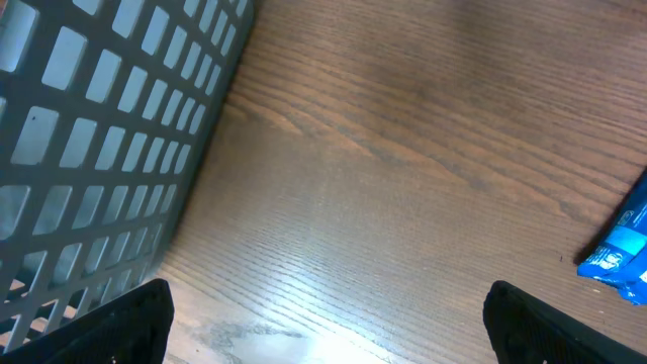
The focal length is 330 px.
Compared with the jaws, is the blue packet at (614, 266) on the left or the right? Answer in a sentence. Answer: In the photo, the blue packet at (614, 266) is found to the right of the gripper.
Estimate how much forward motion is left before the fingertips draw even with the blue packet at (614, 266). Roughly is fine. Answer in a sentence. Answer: Projected onto the approach axis, the distance from the fingertips to the blue packet at (614, 266) comes to 14 cm.
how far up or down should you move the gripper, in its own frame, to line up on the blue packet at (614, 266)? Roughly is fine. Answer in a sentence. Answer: In the gripper's own frame, the vertical correction needed to align with the blue packet at (614, 266) is 10 cm down.
